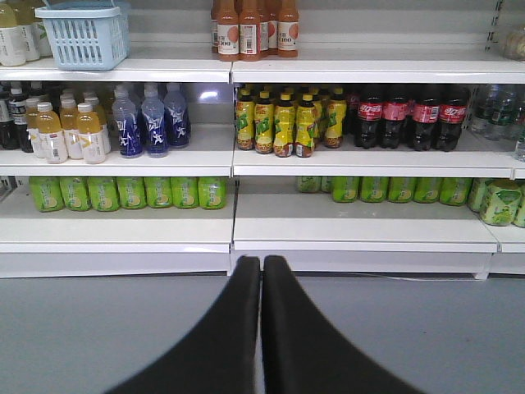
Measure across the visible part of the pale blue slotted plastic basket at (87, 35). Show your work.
Physical size ~ 23.3 cm
Edge pixels: (47, 35), (128, 35)
Size in pixels = 128 - 47 = 81 px
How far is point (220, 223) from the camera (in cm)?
145.3
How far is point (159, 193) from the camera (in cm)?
149.2
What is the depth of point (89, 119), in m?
1.216
